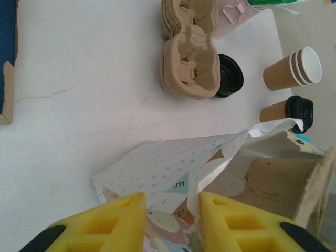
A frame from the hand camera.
### Tell me which way, left or right, the TCP should go for the takeout coffee @ (291, 110).
right

### find the forward offset of the takeout coffee @ (291, 110) from the fingertips along the gripper's pointing direction
~0.348m

